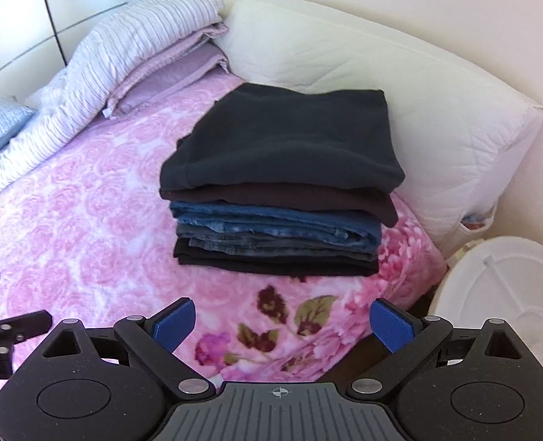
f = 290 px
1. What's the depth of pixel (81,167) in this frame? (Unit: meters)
0.744m
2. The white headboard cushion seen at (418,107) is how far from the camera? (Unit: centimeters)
46.6cm
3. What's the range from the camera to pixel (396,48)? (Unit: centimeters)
48.3cm
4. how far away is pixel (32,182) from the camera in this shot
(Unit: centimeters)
71.9cm
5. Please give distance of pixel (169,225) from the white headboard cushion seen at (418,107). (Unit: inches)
20.9in
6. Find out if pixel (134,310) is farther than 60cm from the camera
no
